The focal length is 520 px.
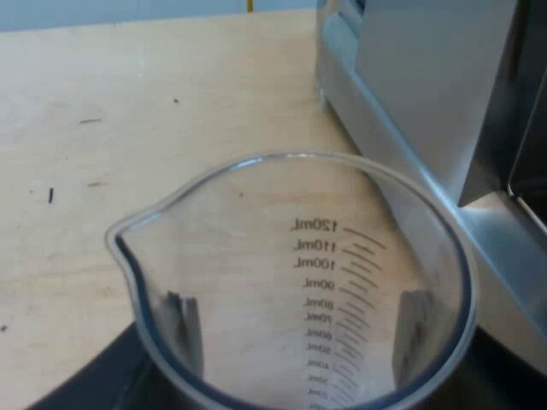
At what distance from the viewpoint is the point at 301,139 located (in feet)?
1.055

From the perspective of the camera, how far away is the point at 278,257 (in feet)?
0.361

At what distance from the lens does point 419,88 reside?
218mm

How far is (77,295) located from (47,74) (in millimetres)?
208

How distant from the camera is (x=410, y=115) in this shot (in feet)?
0.747

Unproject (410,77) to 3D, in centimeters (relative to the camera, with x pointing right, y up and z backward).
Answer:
(5.6, 6.1, -22.4)

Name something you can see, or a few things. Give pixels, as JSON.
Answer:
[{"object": "upright glass", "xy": [291, 256]}]

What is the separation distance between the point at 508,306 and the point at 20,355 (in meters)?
0.186

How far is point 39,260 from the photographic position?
24.7 cm

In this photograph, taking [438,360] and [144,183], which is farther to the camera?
[144,183]

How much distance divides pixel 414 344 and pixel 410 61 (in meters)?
0.153

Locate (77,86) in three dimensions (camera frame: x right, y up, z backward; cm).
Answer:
(-14.0, 9.1, -36.0)

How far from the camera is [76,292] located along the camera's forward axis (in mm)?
234

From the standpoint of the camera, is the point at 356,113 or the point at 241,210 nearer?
the point at 241,210

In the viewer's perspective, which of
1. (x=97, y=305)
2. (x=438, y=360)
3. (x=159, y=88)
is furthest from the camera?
(x=159, y=88)

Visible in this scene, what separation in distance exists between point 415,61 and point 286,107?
0.456ft

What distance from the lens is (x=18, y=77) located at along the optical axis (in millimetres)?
368

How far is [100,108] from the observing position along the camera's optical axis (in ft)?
1.121
